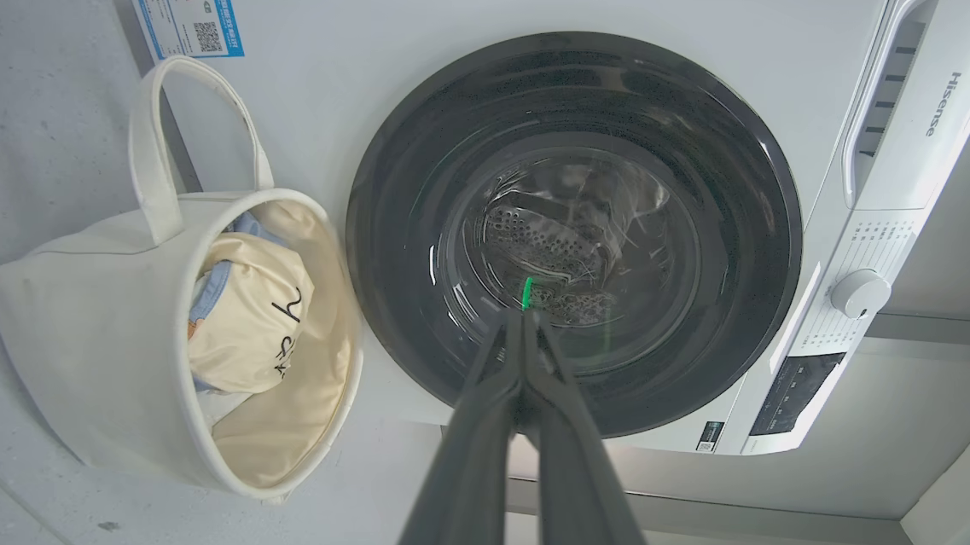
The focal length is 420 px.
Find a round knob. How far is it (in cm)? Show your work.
Pixel: (859, 294)
Opposite edges: (843, 314), (877, 274)
Span in pixels = sqrt((877 - 843)^2 + (314 - 274)^2) = 52 px
True span ≈ 5.7 cm
Distance = focal length * true span / span in pixels = 420 * 5.7 / 52 = 46.0 cm
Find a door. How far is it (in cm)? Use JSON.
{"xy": [577, 234], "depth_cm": 51.3}
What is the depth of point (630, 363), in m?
0.543
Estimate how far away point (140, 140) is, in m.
0.282
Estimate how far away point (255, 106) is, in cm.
42.8
